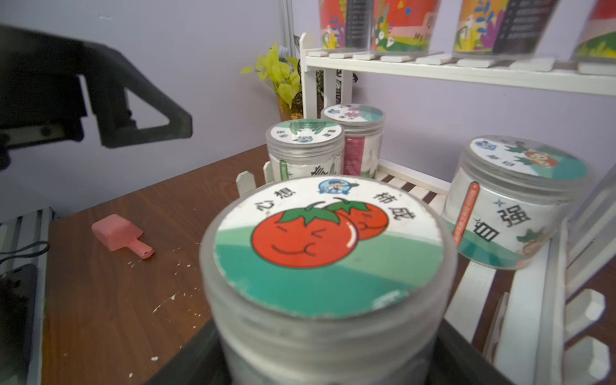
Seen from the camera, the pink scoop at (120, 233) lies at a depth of 42.3 cm.
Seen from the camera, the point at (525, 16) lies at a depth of 13.9 cm.
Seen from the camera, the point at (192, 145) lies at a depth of 66.6 cm.
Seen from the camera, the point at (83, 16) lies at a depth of 44.7 cm.
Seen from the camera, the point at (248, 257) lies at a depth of 5.6 cm.
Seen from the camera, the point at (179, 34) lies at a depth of 55.2 cm.
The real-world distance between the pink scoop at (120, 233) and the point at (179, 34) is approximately 47.1 cm.
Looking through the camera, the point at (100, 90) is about 15.6 cm away.
